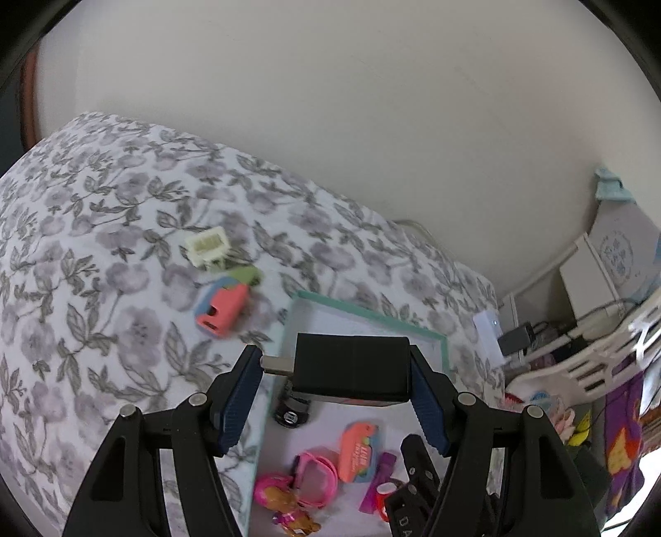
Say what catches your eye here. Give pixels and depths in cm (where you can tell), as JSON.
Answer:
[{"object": "black rectangular plastic charger block", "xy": [351, 368], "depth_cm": 10.0}, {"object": "coral-and-blue carrot-shaped toy", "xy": [223, 310], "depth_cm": 25.6}, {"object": "grey floral bedspread", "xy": [103, 248]}]

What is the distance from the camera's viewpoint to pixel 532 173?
339mm

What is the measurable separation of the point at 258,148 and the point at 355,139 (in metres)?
0.20

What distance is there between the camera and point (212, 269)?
29.5 cm

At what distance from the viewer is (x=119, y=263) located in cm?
24.2

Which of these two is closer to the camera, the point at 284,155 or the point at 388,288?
the point at 388,288

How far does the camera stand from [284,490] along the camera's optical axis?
6.50 inches

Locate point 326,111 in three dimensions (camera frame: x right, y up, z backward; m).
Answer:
(-0.005, 0.306, -0.375)

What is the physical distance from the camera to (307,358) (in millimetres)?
102

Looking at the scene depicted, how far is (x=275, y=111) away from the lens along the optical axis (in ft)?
1.27

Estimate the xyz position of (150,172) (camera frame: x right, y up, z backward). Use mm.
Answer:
(-311, 194, -330)

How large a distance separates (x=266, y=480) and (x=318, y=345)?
0.556ft

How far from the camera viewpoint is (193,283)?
277 mm

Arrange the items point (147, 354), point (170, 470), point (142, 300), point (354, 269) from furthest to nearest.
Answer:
point (354, 269) > point (142, 300) > point (147, 354) > point (170, 470)

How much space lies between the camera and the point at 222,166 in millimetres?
397

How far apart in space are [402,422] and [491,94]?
52.1cm

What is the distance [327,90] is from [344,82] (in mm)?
33

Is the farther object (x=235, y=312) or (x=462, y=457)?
(x=235, y=312)
